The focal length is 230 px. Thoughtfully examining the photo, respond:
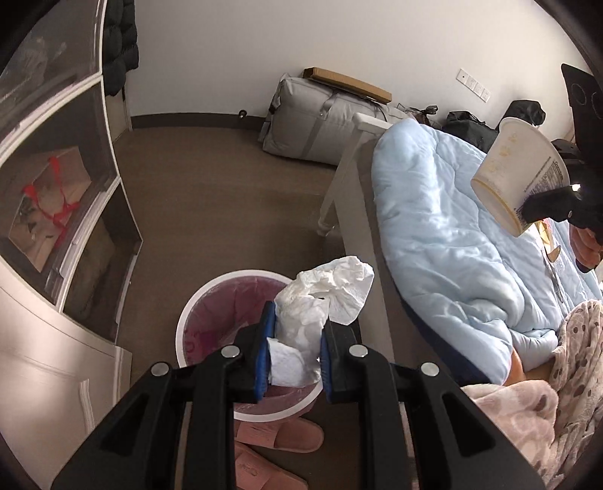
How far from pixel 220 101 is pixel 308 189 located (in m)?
0.739

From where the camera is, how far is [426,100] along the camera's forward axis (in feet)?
3.370

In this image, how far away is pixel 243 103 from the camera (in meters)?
1.076

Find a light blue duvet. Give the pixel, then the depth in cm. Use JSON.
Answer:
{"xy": [444, 226], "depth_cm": 29.5}

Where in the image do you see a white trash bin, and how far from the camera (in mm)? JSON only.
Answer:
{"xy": [211, 298], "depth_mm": 385}

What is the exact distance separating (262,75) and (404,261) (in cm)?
119.9

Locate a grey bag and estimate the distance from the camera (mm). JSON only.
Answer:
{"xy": [320, 121], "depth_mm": 865}

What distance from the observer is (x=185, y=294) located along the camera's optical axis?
24.61 inches

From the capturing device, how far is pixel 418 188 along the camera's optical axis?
324mm

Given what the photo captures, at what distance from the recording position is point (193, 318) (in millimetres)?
358

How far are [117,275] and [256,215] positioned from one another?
0.545 m

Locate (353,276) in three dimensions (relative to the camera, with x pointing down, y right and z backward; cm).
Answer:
(1.4, 3.1, -12.6)

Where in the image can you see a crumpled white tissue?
[320,298]

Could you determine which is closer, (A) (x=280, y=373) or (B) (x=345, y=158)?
(A) (x=280, y=373)

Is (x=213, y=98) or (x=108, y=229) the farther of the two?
(x=213, y=98)

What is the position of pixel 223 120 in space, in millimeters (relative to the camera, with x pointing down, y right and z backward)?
(-766, -434, -1146)

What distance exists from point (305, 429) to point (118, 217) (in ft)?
2.586

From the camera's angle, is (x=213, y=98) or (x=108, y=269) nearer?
(x=108, y=269)

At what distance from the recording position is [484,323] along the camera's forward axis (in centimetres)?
18.8

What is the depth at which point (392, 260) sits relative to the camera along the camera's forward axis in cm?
28.6

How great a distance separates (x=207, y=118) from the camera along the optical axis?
1.119 meters
